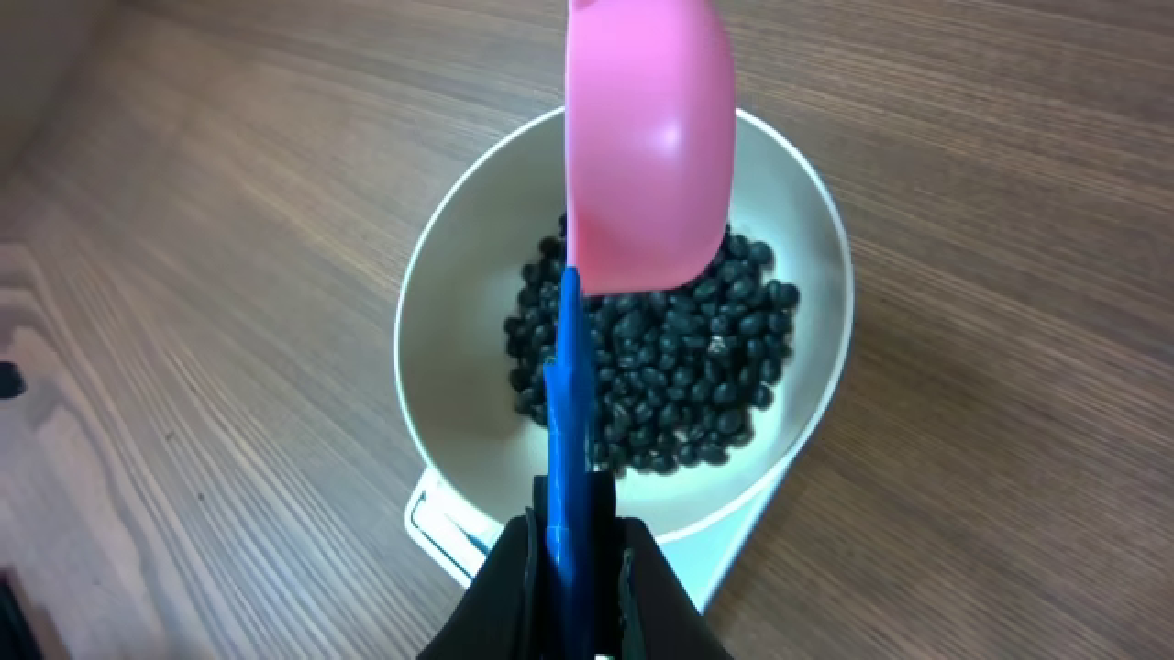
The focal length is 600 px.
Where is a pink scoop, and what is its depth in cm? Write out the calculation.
Pixel: (650, 61)
Endpoints: (567, 147), (732, 147)
Size in the image = 732 - 567 = 165 px
Actual size: about 3.4 cm
Depth = focal length * actual size / size in the image = 600 * 3.4 / 165 = 12.4 cm
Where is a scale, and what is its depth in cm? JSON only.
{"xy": [454, 532], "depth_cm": 30.0}
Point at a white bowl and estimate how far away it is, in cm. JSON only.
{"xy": [483, 446], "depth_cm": 24.0}
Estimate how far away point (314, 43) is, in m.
0.50
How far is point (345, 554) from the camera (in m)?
0.34
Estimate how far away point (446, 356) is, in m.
0.25
